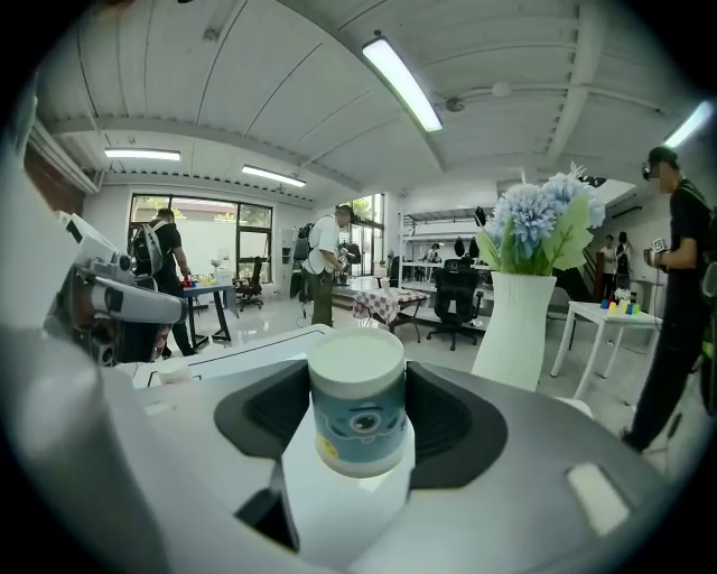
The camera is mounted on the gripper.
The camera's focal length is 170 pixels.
What's the camera depth reading for the spot at pixel x=238, y=146? Give it in cm. Number only.
=> 173
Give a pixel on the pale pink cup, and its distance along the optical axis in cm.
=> Pale pink cup not found
what is distance of the cup to the camera
Give it in cm. Number only.
=> 7
Need the farther of the spot at pixel x=459, y=306 and the spot at pixel x=250, y=251 from the camera.
=> spot at pixel x=250, y=251
